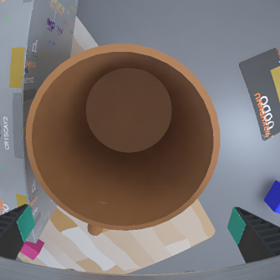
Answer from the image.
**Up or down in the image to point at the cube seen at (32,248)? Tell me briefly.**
Needs to go down.

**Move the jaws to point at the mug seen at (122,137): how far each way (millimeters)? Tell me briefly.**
Approximately 9 mm to the left and 19 mm up.

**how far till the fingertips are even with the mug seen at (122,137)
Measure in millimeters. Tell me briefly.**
About 94 mm.

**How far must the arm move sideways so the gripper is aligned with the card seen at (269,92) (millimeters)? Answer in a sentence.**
It's 139 mm to the right.

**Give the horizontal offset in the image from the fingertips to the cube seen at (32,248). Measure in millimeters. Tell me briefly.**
Maybe 124 mm to the left.

